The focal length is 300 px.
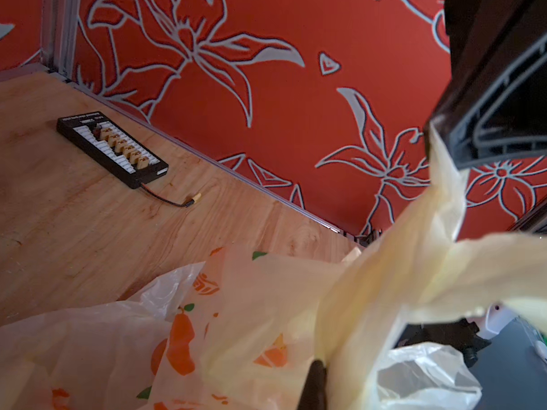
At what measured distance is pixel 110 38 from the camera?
2.070ft

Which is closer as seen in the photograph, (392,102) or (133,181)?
(133,181)

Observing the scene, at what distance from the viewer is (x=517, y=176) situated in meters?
0.576

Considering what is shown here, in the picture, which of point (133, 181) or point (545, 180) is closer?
point (133, 181)

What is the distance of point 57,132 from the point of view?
516 mm

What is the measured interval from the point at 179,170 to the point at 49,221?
20.1 cm

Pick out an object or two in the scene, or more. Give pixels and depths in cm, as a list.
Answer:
- black connector board (109, 148): 51.4 cm

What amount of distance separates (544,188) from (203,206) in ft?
2.329

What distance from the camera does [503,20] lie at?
106mm

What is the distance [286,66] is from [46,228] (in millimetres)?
429

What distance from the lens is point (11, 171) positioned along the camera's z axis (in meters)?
0.440

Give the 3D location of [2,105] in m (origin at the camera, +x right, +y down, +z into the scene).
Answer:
(-0.377, -0.133, 0.509)

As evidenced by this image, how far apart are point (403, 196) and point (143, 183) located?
519 mm

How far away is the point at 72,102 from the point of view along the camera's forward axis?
22.70 inches

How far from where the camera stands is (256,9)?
541 mm

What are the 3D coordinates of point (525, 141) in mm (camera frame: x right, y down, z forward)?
(107, -25, 112)

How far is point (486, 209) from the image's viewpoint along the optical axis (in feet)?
2.073

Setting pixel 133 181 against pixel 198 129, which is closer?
pixel 133 181
